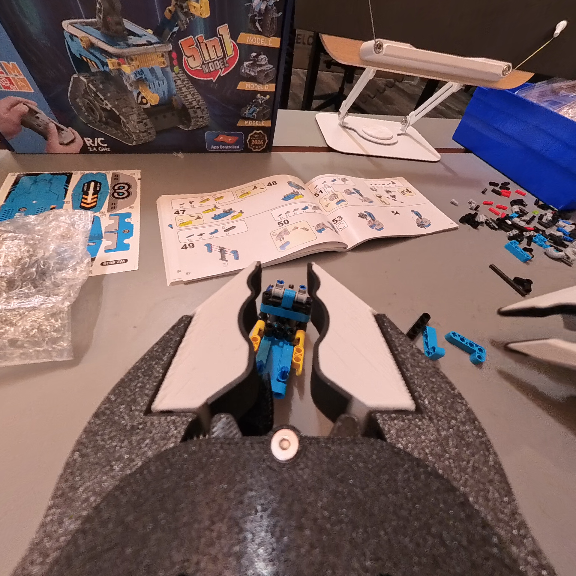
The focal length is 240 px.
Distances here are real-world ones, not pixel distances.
Q: What's the length of the vector from point x=455, y=111 to point x=509, y=328?
A: ~374.8 cm.
Q: distance between point x=389, y=310 and point x=387, y=79?
A: ~400.9 cm.
Q: Tell which is farther away: point x=509, y=328 or point x=387, y=79.
A: Point x=387, y=79.
Q: Quick one: depth of point x=97, y=269?
A: ~21.3 cm.
